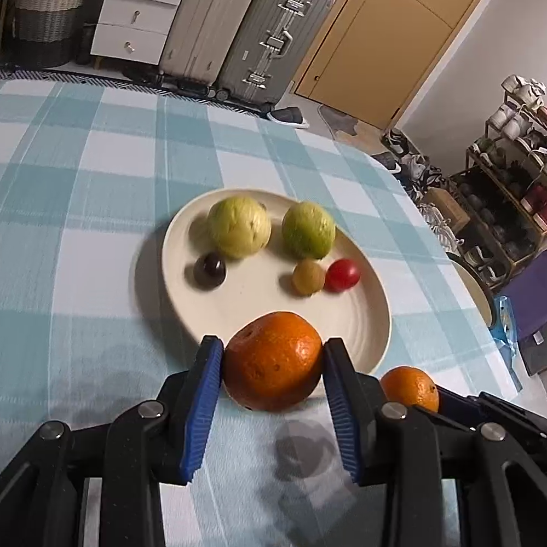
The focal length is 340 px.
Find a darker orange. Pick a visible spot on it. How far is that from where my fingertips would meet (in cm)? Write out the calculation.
Where the fingertips would meet: pixel (272, 347), depth ≈ 13.1 cm
Darker orange: pixel (272, 362), depth ≈ 11.8 cm
Forward = object depth − fingertip depth = 11.8 − 13.1 = -1.3 cm
Right of the fingertips ≈ 0.0 cm
Down from the fingertips ≈ 0.2 cm
Distance = √(forward² + right² + down²) = √((-1.3)² + 0.0² + 0.2²) = 1.3 cm
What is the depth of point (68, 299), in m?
0.22
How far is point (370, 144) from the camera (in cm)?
237.7
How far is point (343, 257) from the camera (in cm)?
36.9
